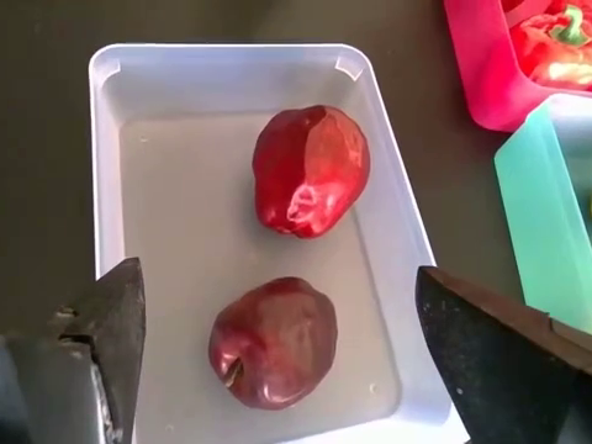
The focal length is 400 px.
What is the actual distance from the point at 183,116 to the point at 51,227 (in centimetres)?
12.9

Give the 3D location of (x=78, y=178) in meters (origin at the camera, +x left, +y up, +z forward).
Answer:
(0.159, 0.032, 0.281)

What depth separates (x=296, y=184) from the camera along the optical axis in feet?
0.817

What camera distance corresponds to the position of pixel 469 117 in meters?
0.398

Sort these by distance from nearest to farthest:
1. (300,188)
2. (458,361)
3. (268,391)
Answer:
(458,361) < (268,391) < (300,188)

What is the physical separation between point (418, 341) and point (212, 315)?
13.5 centimetres

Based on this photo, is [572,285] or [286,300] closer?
[286,300]

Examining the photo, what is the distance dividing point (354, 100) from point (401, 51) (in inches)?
5.69

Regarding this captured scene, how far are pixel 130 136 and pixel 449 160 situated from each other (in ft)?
0.903

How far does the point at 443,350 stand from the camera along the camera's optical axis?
0.094 meters

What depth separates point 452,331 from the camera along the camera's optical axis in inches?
3.55

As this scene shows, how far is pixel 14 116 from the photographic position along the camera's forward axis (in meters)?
0.287

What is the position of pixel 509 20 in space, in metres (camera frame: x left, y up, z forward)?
(-0.208, 0.197, 0.406)

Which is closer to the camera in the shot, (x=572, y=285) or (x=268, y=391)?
(x=268, y=391)

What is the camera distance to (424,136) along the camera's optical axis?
37.7 centimetres

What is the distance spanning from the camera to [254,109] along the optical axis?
1.084ft

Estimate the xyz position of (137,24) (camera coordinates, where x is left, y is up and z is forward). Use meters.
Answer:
(0.141, 0.176, 0.347)

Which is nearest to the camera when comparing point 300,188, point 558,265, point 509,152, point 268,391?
point 268,391

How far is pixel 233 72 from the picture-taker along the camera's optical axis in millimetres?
285

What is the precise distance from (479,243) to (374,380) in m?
0.151

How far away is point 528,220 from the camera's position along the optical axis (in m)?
0.325

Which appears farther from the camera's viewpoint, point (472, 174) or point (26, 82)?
point (472, 174)

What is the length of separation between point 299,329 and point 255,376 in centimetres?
3.3
